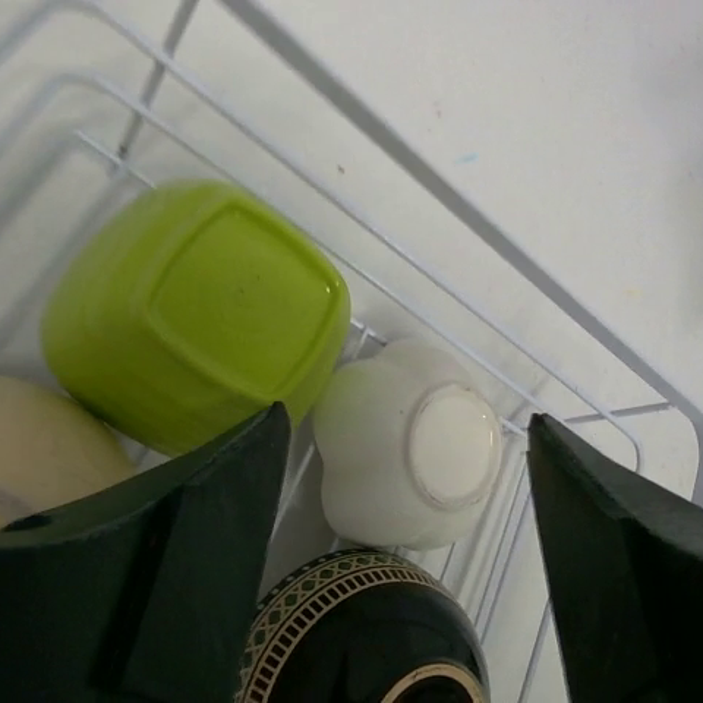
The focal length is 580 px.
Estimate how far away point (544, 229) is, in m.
0.382
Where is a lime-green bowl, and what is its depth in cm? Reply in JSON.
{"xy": [199, 314], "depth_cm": 18.4}
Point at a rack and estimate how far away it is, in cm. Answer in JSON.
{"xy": [472, 567], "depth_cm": 32.1}
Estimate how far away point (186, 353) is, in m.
0.179
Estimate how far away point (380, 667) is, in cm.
19.3
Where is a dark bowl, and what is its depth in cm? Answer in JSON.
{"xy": [359, 629], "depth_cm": 20.2}
